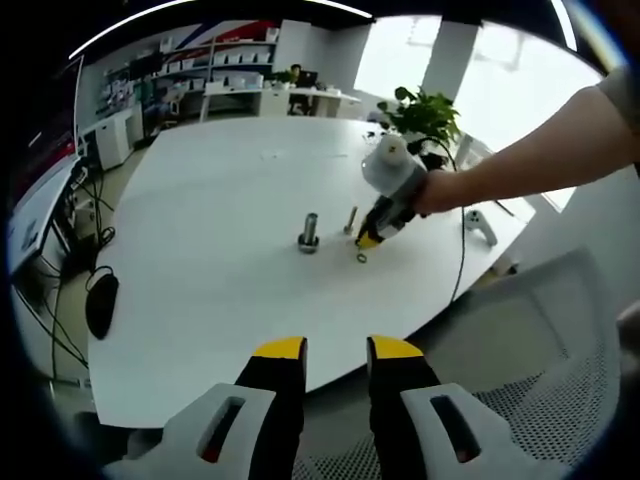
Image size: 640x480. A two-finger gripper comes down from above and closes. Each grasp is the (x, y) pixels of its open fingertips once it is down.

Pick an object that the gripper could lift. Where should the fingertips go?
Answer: [[289, 232], [328, 230]]

